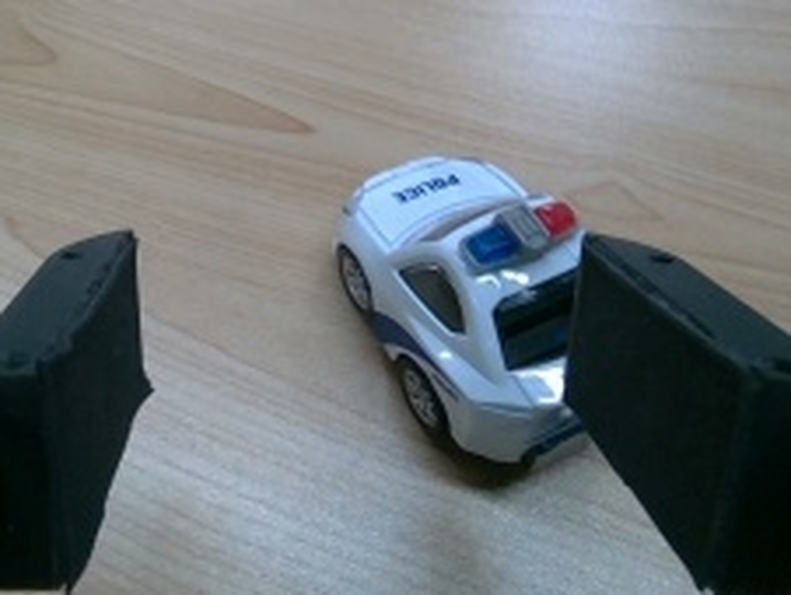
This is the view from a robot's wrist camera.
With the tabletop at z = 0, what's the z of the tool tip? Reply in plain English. The tool tip's height over the tabletop is 4.5 cm.
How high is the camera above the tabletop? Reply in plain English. The camera is 14.3 cm above the tabletop.
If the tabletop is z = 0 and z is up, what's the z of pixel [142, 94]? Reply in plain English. Pixel [142, 94] is 0.0 cm above the tabletop.
